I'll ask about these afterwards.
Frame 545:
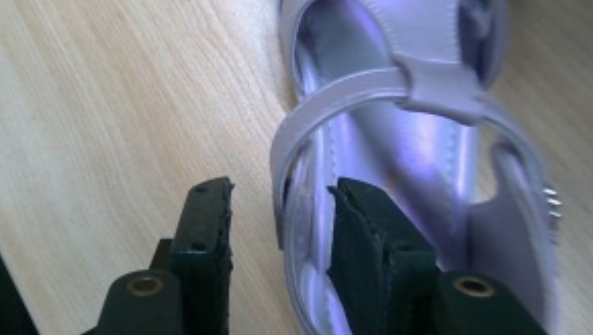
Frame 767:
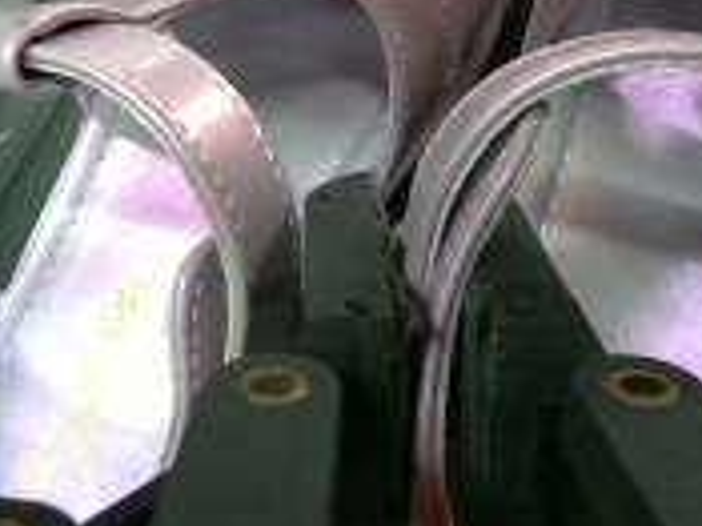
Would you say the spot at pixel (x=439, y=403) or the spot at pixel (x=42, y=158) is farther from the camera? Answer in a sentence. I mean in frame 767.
The spot at pixel (x=42, y=158), it's more distant.
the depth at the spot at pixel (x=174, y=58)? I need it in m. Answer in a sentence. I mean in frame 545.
It's roughly 0.174 metres from the lens.
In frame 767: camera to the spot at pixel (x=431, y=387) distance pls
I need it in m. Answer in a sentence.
The camera is 0.089 metres from the spot at pixel (x=431, y=387).
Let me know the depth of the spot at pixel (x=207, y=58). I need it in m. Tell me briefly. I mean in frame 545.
About 0.174 metres from the camera.
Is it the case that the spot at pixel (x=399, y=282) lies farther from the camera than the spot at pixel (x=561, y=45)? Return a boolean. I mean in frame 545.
False
